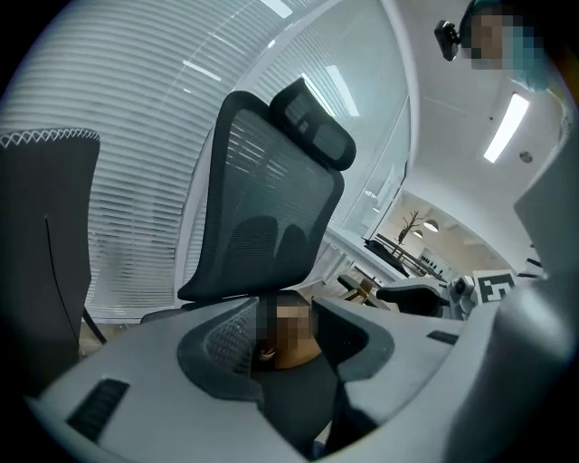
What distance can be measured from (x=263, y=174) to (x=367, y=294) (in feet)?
1.50

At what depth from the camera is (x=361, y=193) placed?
1.12 metres

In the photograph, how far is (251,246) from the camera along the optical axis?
1.180 feet

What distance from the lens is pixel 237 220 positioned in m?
0.31

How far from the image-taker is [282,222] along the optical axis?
1.348 ft

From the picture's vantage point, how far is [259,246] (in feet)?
1.23

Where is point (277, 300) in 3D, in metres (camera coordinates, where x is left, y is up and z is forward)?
(0.047, -0.279, 0.503)

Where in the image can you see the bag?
[291, 352]

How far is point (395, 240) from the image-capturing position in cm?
272.9

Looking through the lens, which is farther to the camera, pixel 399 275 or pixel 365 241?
pixel 365 241

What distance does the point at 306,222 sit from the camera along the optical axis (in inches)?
18.97

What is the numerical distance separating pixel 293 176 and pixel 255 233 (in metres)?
0.20

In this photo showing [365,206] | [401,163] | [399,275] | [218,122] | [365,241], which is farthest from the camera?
[401,163]

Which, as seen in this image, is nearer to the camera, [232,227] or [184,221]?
[232,227]

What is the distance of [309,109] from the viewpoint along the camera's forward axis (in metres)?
0.33

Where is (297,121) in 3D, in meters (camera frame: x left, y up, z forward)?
(-0.022, 0.307, 0.327)

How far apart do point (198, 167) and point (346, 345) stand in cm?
47.7

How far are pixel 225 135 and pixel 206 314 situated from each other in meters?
0.32
